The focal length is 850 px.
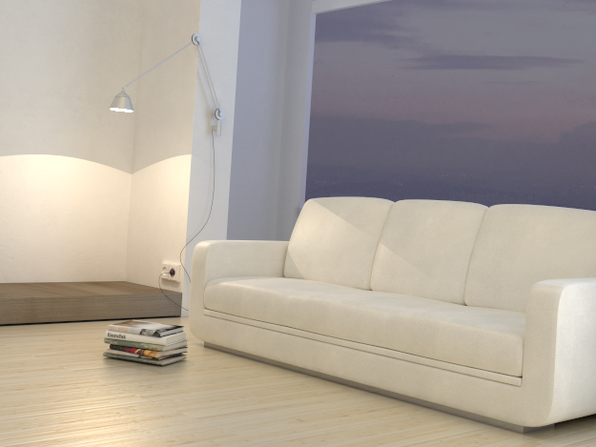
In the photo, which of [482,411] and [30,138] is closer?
[482,411]

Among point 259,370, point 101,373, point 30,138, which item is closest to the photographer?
point 101,373

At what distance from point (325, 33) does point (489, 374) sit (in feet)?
30.1

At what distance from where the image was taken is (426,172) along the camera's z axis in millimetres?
11745

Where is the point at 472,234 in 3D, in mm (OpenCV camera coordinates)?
(831, 53, 4112)

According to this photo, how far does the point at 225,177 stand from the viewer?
5.81 meters

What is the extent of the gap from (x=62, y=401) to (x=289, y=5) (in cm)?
634

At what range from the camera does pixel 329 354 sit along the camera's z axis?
12.7 feet

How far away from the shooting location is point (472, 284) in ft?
13.1

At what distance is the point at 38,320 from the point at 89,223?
115 cm

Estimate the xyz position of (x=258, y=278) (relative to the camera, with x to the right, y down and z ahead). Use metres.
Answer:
(-0.21, 0.30, 4.54)

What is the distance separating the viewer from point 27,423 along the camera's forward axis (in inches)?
111

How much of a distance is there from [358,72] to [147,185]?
6.43 metres

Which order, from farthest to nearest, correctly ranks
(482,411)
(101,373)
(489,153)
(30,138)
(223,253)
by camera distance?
(489,153) > (30,138) > (223,253) > (101,373) > (482,411)

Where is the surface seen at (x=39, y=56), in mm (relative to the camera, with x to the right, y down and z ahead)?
(-1734, -1119, 5538)

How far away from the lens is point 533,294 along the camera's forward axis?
10.4 feet

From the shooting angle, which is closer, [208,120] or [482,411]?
[482,411]

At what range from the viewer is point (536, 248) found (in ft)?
12.5

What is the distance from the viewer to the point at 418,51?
11.7 metres

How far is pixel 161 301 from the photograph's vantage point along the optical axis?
18.0 ft

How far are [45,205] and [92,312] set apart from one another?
95cm

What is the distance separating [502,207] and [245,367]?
143 centimetres

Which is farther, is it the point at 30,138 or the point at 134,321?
the point at 30,138
